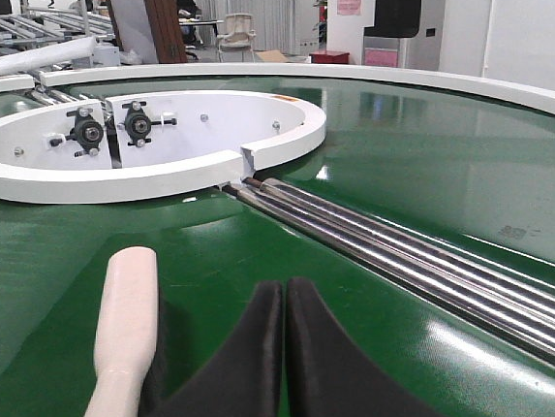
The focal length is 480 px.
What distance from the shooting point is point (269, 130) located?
1.092 meters

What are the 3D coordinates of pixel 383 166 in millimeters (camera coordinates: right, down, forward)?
(166, -67, 751)

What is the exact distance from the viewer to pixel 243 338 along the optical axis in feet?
0.292

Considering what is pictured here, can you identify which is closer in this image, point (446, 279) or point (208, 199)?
point (446, 279)

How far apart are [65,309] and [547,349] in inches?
15.35

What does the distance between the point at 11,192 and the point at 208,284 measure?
0.344 metres

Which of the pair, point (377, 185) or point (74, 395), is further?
point (377, 185)

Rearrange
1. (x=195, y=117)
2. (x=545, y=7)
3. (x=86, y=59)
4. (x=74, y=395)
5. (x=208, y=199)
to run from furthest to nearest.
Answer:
(x=545, y=7) → (x=86, y=59) → (x=195, y=117) → (x=208, y=199) → (x=74, y=395)

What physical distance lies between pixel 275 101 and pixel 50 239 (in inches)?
25.02

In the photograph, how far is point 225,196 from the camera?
2.123 feet

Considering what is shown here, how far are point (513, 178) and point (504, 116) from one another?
39.6 centimetres

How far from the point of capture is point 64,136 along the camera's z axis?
1.011 m

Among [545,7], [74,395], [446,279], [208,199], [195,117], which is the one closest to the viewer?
[74,395]

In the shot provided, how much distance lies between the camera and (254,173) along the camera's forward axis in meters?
0.714

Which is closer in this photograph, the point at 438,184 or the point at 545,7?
the point at 438,184

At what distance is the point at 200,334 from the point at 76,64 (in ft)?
6.312

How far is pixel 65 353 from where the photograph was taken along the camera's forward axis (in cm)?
37.2

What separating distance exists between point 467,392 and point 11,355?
1.089 feet

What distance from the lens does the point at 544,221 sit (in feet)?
1.823

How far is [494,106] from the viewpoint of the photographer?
1118 millimetres

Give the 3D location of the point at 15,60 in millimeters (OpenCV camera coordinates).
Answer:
(-979, -553, 1793)

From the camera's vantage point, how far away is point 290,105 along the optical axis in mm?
1013

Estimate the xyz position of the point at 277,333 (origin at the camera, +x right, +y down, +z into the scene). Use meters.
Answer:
(0.000, 0.025, 0.096)
